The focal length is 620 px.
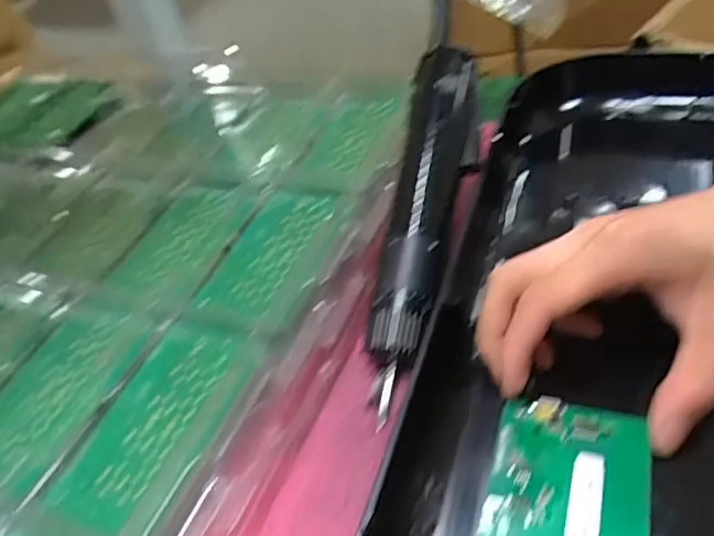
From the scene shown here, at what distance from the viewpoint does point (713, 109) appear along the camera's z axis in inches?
16.01

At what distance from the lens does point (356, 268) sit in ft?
1.116

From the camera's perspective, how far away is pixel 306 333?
1.026 feet

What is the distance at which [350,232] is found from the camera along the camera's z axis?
0.341 meters

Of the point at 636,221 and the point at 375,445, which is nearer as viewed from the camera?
the point at 636,221

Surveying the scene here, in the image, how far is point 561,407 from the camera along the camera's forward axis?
0.274 meters

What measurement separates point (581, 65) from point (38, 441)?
0.394 meters

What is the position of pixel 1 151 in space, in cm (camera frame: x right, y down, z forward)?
(-28.5, -9.3, 50.1)

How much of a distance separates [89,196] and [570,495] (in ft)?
1.218

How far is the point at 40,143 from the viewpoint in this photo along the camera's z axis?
0.510 meters

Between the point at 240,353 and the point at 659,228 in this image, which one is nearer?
the point at 659,228

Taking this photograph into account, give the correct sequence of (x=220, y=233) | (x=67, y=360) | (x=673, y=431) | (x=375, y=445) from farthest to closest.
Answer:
(x=220, y=233)
(x=67, y=360)
(x=375, y=445)
(x=673, y=431)

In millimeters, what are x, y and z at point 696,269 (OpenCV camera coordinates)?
(138, 1, 253)

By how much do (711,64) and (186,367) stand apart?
36.8 cm

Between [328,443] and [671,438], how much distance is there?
0.148 m

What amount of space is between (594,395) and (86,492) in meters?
0.238

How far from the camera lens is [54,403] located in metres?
0.311

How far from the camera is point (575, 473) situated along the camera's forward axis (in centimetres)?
25.2

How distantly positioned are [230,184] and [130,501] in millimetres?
224

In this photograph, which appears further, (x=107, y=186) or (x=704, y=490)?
(x=107, y=186)

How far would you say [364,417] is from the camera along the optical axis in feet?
0.993

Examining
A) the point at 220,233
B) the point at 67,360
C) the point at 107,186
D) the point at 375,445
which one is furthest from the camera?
the point at 107,186

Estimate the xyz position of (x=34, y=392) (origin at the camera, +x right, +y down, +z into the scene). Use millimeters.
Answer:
(-164, 63, 319)
